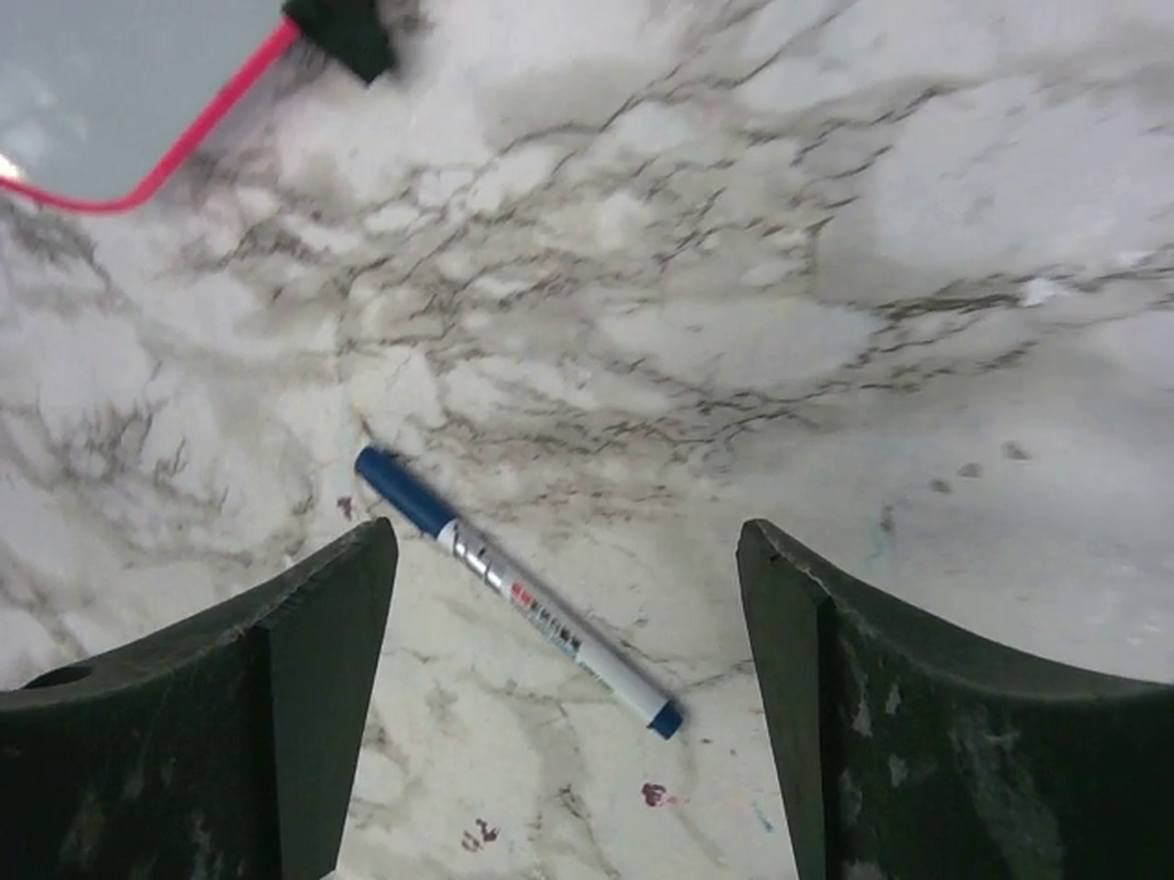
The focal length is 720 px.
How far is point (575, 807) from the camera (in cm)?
25.3
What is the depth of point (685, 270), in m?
0.200
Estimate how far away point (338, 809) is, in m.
0.121
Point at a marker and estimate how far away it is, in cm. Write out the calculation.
Pixel: (376, 466)
Edge pixels: (361, 452), (678, 728)
Apparent size = √((678 - 361)² + (728 - 452)²) = 420 px
Physical size ≈ 14.4 cm
Distance from the camera = focal length · physical size / apparent size = 720 · 14.4 / 420 = 24.7 cm
